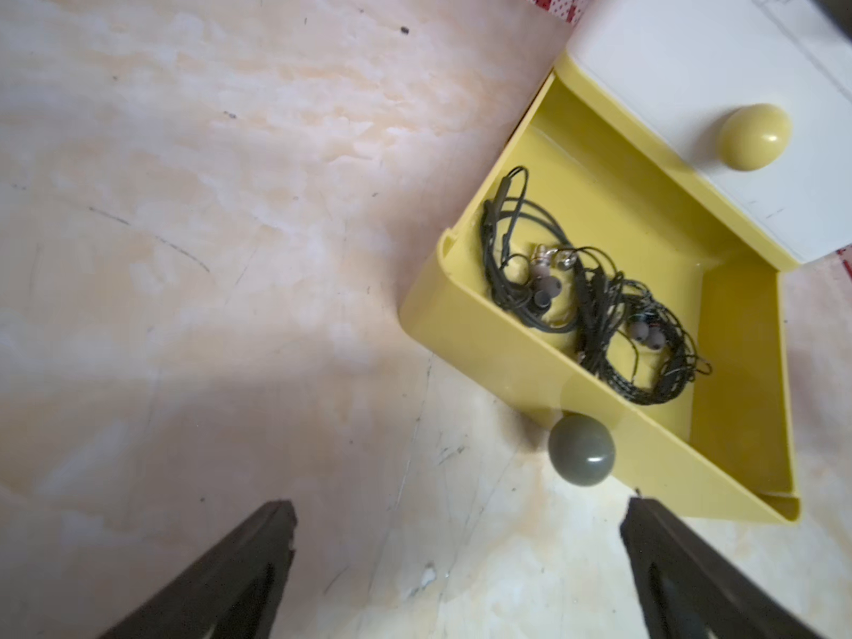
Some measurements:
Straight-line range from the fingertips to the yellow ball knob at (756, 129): 20.6 cm.
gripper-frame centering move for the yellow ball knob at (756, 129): Right 14.0 cm; up 8.5 cm.
